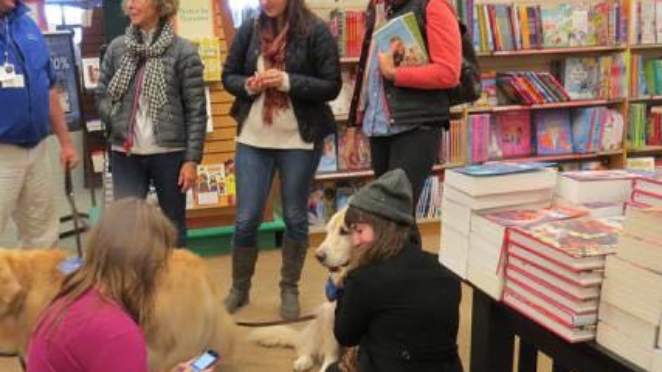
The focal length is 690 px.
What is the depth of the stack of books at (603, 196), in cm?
176.8
